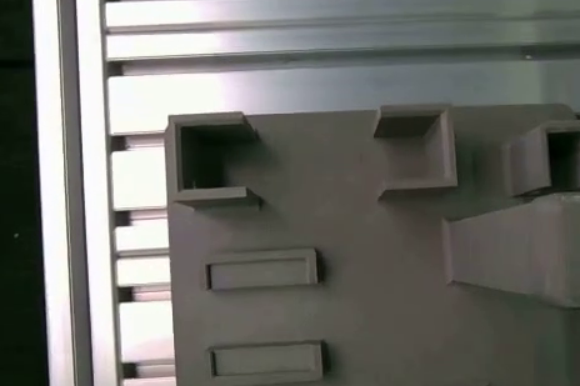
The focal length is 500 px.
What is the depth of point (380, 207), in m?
0.256
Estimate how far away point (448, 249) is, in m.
0.255
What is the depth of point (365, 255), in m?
0.255
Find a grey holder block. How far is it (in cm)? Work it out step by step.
Pixel: (558, 249)
Endpoints: (547, 197), (554, 304)
Span in the image = √((554 − 547)² + (304 − 197)²) = 107 px
True span ≈ 2.7 cm
Distance = focal length × true span ÷ span in the image = 500 × 2.7 ÷ 107 = 12.6 cm
